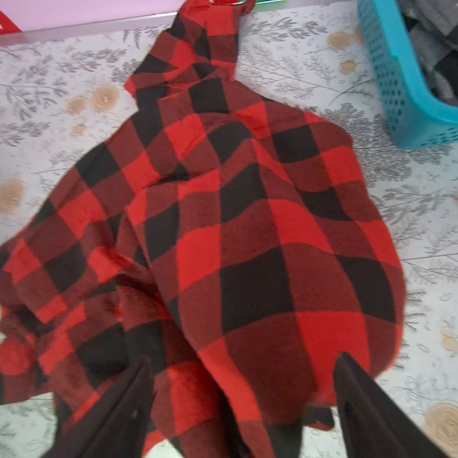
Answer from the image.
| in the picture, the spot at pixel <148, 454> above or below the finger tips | below |
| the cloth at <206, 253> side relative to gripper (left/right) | left |
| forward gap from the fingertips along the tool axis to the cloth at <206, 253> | 0.09 m |
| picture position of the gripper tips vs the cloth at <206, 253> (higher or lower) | lower |
